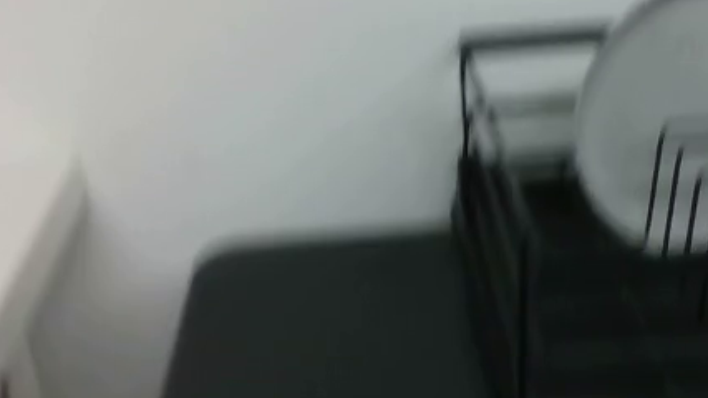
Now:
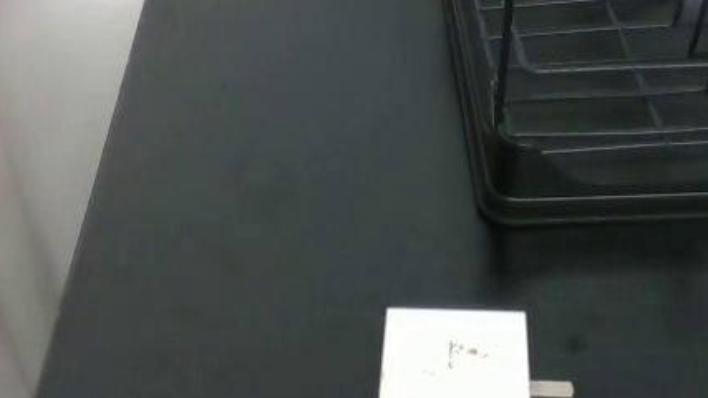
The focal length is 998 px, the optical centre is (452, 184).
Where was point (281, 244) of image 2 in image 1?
out of view
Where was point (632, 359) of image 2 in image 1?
out of view
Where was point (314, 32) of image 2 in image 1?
[345, 313]
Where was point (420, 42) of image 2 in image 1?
[444, 317]
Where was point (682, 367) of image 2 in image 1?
out of view
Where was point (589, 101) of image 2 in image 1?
[607, 371]
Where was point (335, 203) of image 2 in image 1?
out of view
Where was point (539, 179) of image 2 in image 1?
out of view
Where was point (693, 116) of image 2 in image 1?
out of view
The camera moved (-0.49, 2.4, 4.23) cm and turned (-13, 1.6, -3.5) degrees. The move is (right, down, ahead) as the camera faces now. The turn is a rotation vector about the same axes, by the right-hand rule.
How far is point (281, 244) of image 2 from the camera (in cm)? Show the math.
In image 1: out of view, so can't triangulate
Depth by eye ≈ 46.7 cm
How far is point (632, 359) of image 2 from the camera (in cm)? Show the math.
In image 1: out of view, so can't triangulate
Depth by eye ≈ 41.2 cm
